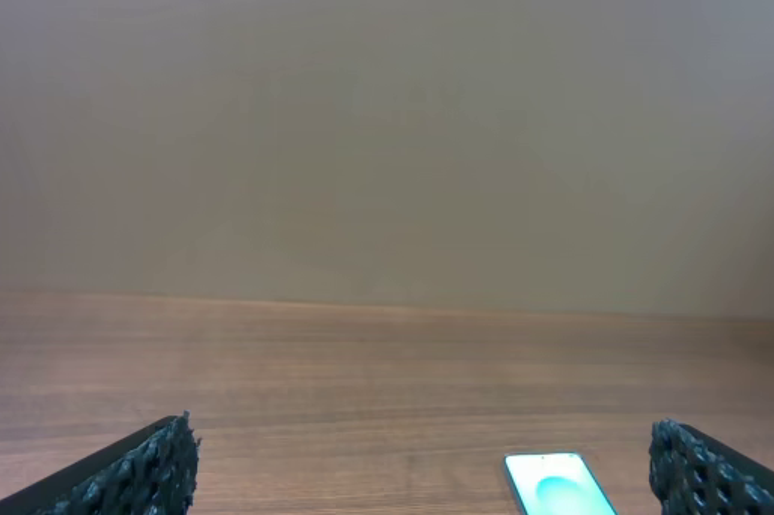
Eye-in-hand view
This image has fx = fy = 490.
Query: alignment move for the phone?
Result: 10.0cm right and 24.0cm down.
Query: How far does the hand have to reach forward to get level with the phone?
Result: Roughly 17.2cm.
